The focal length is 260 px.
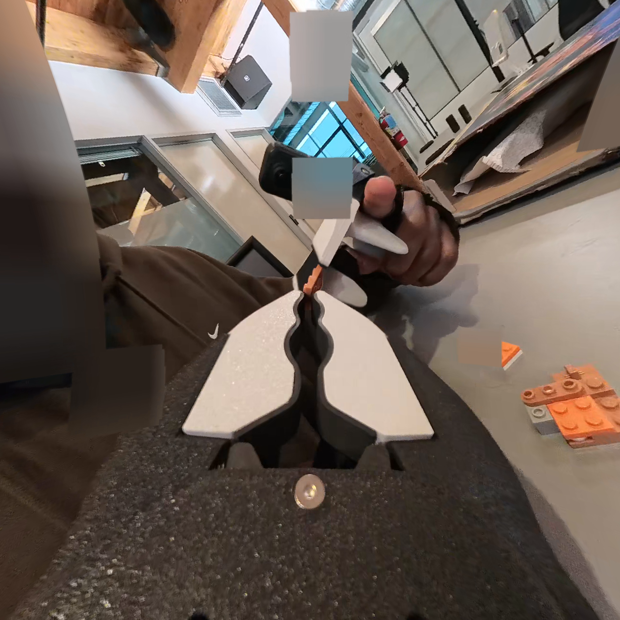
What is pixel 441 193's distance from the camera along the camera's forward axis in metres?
0.386

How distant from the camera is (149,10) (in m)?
2.234

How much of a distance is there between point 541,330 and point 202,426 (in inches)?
7.90

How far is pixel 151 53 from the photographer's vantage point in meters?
2.533

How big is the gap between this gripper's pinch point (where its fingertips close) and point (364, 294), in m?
0.084

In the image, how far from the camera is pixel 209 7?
2357mm

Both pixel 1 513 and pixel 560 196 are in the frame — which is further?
pixel 560 196

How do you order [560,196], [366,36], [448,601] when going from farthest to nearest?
[366,36], [560,196], [448,601]

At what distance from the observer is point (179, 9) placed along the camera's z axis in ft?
7.934

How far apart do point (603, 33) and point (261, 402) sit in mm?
508

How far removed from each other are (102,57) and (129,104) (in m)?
0.346

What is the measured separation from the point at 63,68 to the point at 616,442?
3298 mm

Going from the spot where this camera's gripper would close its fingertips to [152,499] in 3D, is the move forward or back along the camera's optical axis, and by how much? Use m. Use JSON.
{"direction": "back", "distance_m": 0.093}

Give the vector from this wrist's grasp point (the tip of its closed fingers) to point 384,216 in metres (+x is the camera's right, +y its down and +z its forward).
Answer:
(0.055, -0.060, 0.046)

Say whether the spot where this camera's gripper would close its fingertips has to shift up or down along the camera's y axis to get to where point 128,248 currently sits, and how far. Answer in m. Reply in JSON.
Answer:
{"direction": "up", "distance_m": 0.065}

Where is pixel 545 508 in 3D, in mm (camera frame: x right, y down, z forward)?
(96, 81, 106)

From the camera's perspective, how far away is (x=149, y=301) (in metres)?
0.258

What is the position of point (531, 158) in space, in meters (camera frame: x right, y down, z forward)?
(0.306, -0.210, 0.360)

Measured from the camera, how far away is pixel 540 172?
0.308m

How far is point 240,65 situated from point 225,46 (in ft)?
1.307

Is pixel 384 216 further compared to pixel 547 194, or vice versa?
pixel 547 194

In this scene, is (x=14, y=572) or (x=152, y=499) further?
(x=14, y=572)

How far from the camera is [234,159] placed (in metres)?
3.039

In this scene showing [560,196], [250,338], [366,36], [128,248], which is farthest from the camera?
[366,36]

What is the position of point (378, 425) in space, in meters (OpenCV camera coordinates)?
(0.018, 0.029, 0.066)

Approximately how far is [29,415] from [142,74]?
3.676m

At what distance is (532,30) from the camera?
3.113 metres
